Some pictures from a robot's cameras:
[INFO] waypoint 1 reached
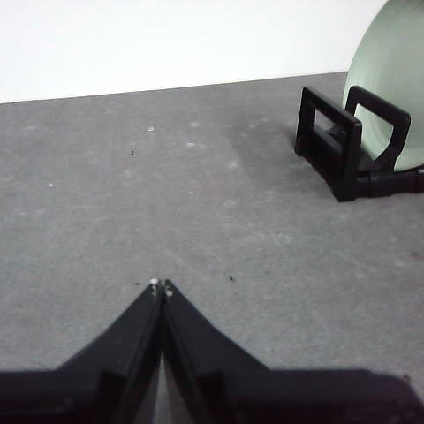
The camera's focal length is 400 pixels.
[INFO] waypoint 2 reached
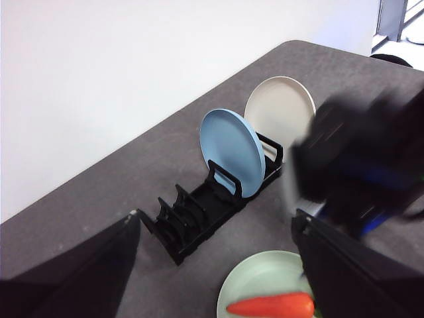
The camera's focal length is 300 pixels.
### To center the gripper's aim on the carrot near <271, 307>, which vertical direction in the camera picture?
down

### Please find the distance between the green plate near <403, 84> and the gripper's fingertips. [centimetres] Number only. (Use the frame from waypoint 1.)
42.6

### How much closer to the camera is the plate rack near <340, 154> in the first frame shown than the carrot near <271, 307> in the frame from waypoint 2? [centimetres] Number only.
10.3

